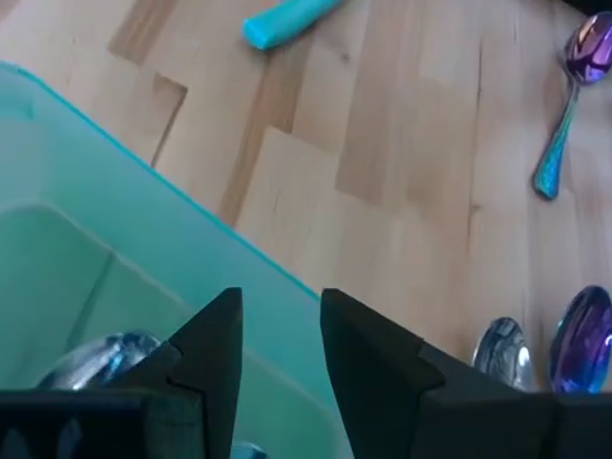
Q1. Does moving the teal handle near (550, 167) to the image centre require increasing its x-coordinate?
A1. no

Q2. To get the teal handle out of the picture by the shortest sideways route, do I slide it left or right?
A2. right

